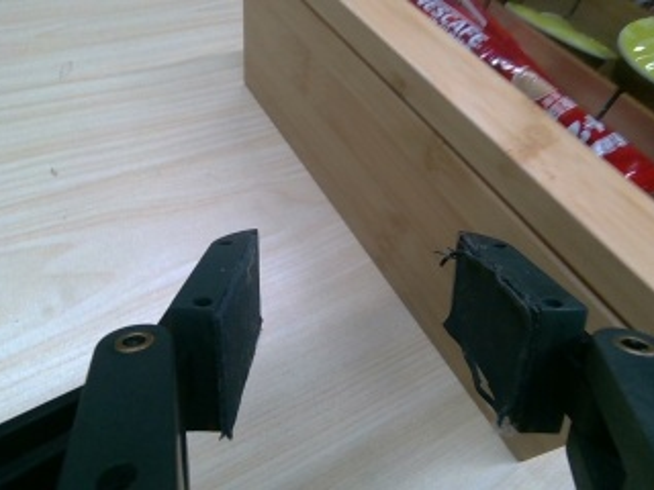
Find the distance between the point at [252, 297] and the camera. About 9.4 centimetres.
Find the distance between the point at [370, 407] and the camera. About 15.7 centimetres.
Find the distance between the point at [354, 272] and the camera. About 18.9 centimetres.
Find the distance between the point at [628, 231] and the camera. About 10.1 centimetres.
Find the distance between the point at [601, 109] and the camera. About 16.2 centimetres.
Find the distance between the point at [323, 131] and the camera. About 19.3 centimetres.
